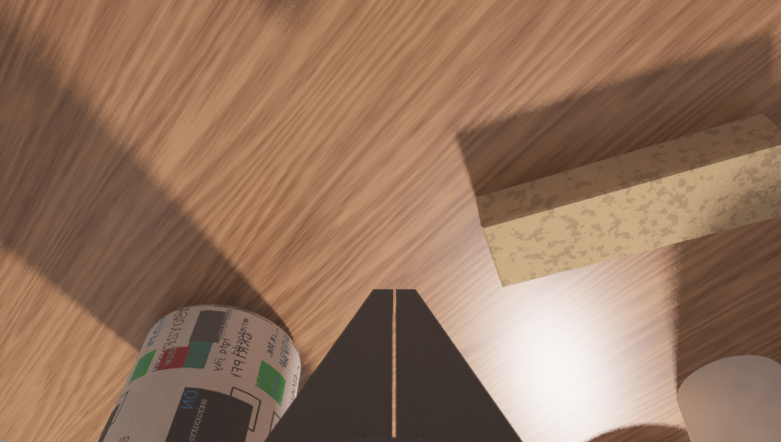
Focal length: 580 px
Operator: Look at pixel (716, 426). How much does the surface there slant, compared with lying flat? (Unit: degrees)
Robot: 86
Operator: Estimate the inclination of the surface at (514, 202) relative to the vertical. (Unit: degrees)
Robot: 0
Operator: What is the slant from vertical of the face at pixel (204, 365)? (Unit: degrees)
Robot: 0
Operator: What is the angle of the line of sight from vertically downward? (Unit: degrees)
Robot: 36
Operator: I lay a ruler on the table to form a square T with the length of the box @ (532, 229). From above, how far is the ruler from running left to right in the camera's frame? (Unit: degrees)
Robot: 68
